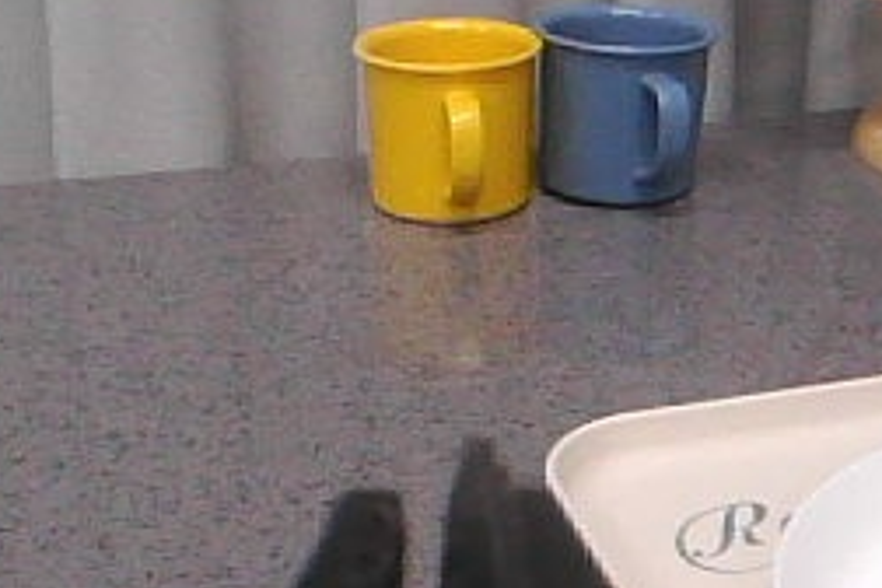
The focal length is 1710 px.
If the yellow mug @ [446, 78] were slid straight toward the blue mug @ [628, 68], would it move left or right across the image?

right

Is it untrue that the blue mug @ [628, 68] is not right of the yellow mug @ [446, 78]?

yes

